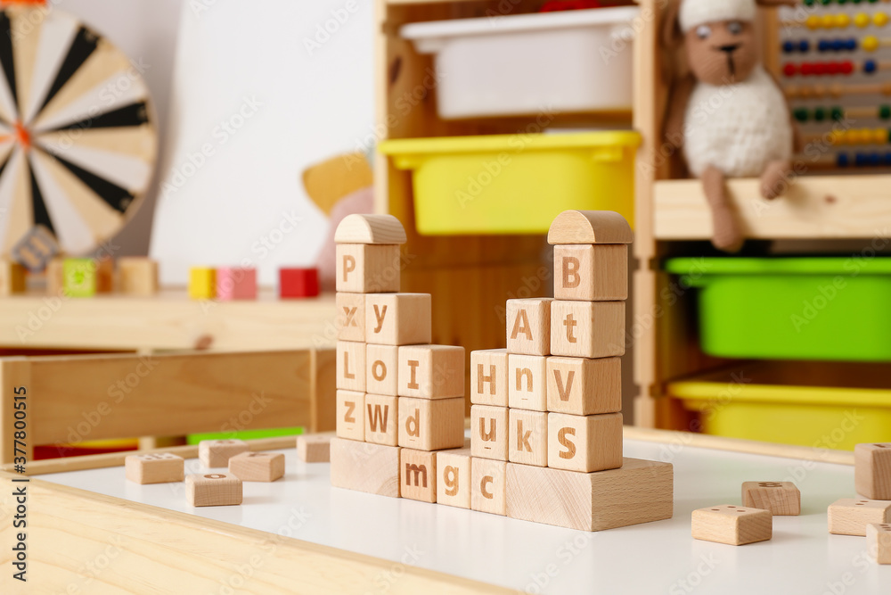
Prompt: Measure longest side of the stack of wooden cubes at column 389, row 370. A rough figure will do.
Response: 20 centimeters.

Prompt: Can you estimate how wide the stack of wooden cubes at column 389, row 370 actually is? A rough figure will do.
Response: 9 centimeters.

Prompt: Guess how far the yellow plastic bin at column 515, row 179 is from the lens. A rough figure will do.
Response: 197 centimeters.

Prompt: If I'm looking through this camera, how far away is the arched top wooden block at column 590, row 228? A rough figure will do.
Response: 96 centimeters.

